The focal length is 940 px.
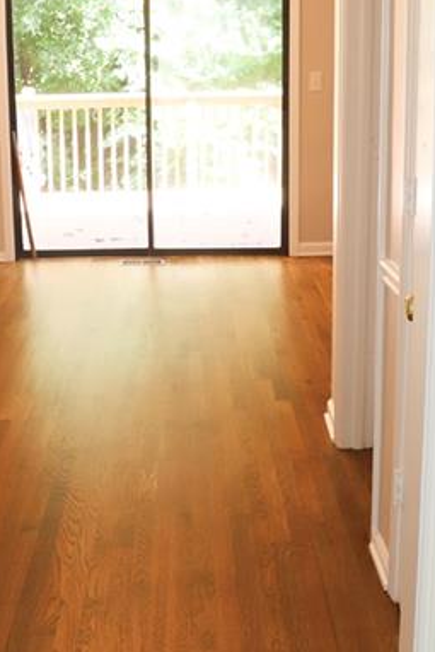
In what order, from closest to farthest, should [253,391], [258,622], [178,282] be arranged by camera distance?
[258,622], [253,391], [178,282]

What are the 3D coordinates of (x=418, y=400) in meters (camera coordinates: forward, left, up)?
(1.84, -0.38, -0.14)

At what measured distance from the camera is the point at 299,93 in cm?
613

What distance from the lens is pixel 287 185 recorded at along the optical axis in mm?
6350

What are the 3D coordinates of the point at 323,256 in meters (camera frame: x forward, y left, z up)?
(6.43, -0.72, 0.47)

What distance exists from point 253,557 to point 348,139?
1450 millimetres

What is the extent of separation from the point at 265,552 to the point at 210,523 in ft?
0.78

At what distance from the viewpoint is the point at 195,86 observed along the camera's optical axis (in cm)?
638

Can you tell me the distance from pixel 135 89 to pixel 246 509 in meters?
3.92

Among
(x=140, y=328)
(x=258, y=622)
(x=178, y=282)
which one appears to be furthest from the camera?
(x=178, y=282)

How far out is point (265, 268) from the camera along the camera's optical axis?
20.2ft

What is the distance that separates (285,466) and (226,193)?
11.9 feet

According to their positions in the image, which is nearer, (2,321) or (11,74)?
(2,321)

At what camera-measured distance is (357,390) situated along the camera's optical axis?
11.6 feet

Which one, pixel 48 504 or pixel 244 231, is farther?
pixel 244 231

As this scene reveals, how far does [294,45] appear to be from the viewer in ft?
19.8

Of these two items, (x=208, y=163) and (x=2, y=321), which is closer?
(x=2, y=321)

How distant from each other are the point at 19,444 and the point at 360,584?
147 centimetres

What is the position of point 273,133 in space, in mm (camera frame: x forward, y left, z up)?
(6572, -399, 1355)

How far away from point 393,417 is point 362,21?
4.54ft

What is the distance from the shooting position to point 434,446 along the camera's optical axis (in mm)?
1815

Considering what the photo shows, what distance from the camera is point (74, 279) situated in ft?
19.7

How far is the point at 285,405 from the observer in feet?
13.1
